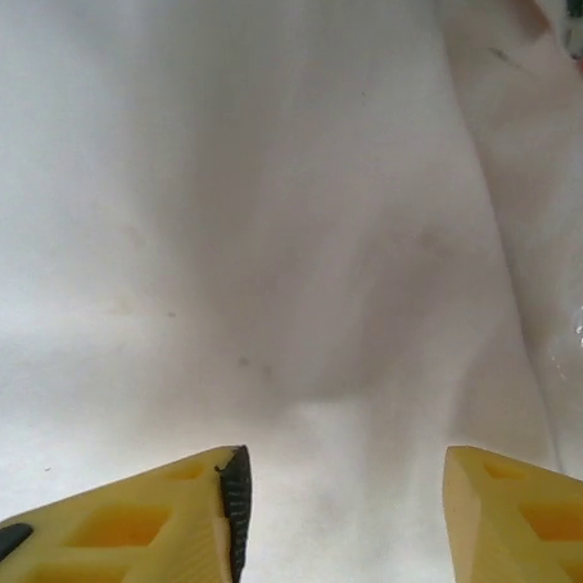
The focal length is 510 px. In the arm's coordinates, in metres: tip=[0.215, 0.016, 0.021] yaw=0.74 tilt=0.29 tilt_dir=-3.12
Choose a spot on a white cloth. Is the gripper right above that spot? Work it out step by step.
White cloth: pixel (216, 233)
Spot straight below the gripper: (359, 433)
Error right in the picture ≈ -0.029 m
Error up in the picture ≈ 0.041 m
Picture right, in the arm's axes = (cos(yaw), sin(yaw)) = (cos(0.74), sin(0.74)) = (0.738, 0.674)
Picture up, in the arm's axes = (-sin(yaw), cos(yaw)) = (-0.674, 0.738)
Move = error right · picture right + error up · picture up = -0.029 · (0.738, 0.674) + 0.041 · (-0.674, 0.738) = (-0.049, 0.011) m
Target = tip + move = (0.215, 0.016) + (-0.049, 0.011) = (0.166, 0.027) m
Distance to move = √((-0.049)² + 0.011²) = 0.050 m
Lined up (within 0.02 m)? 0.050 ≥ 0.02, so no
